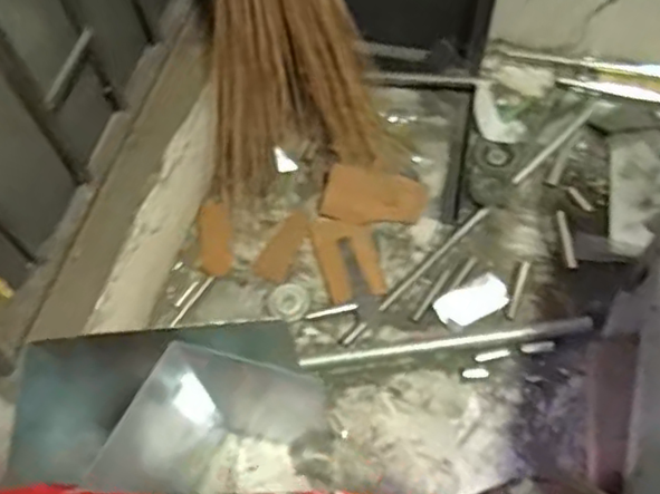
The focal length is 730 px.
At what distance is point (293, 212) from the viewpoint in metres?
1.140

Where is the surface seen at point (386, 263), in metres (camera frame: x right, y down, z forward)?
(0.087, 0.025, 1.101)

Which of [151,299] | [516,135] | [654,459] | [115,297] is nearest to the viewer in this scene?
[654,459]

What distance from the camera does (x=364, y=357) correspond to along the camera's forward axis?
1.044m

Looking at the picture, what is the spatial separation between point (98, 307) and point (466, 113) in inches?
25.95

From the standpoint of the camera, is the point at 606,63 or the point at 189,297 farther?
the point at 606,63

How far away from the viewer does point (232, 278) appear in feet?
3.575

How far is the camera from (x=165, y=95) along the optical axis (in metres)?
1.043

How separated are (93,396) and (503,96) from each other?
0.791 m

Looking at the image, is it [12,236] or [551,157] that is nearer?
[12,236]

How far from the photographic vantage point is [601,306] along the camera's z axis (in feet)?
3.422

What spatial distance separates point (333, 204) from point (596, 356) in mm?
444

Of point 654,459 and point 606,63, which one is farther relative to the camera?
point 606,63

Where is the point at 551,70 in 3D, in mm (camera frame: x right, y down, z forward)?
(386, -308, 1254)

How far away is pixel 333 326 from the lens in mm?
1061

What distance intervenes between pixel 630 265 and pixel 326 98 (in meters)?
0.519

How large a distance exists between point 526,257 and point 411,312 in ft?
0.656

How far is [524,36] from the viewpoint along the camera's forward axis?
1262 millimetres

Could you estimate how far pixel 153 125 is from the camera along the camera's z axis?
3.343ft

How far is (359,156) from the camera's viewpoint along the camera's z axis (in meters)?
1.110

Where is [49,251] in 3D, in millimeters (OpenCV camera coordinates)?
(-344, 6, 915)

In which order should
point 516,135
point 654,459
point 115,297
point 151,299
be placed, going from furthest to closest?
1. point 516,135
2. point 151,299
3. point 115,297
4. point 654,459

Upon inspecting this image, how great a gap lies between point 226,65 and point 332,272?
33.5 cm
